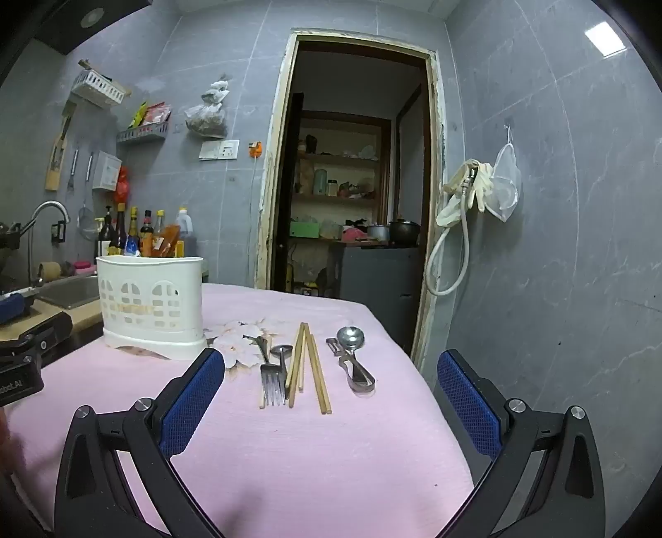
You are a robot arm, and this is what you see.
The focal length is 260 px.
Question: need distance point <395, 185> to point <296, 425>
Report lengths in mm.
Answer: 2144

Question: Next: point <244, 410> or point <395, 185>, which is closer to the camera?
Answer: point <244, 410>

Question: I'd like the distance from the camera to point <376, 190>. Report lengths in mm.
Answer: 2238

Question: Which one is more in the foreground, point <243, 393> or point <453, 368>?
Answer: point <453, 368>

Question: Can you estimate how far point <311, 191> is from point <453, 368> (mm)?
Answer: 2268

Question: What depth does the camera see point <296, 425> at (mm)?
Answer: 201

Question: What is the direct line distance between point <243, 393> and point <376, 190> (mm)?
Answer: 2261

Question: what depth is point <311, 191> at
Report lengths in mm.
Answer: 2203

